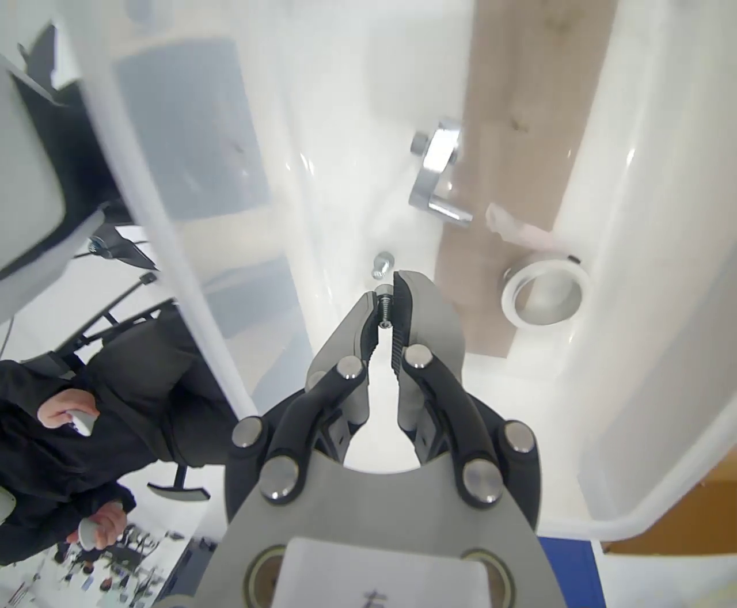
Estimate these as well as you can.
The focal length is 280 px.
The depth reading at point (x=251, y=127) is 14.8 centimetres.
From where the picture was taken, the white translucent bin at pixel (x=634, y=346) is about 17.8 centimetres away.
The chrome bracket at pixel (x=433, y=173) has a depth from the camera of 13.0 centimetres.
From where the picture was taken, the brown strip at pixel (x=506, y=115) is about 12.8 centimetres away.
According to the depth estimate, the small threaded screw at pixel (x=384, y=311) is 12.2 centimetres from the camera.
